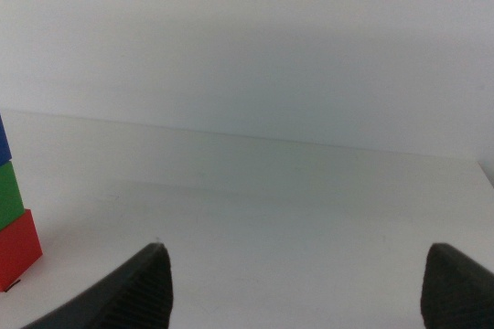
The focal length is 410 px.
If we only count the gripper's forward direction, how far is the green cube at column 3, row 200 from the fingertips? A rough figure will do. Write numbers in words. Two hundred millimetres
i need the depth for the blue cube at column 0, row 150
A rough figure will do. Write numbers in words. Three hundred twenty-five millimetres
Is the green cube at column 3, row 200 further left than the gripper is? Yep
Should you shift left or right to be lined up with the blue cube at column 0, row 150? Left
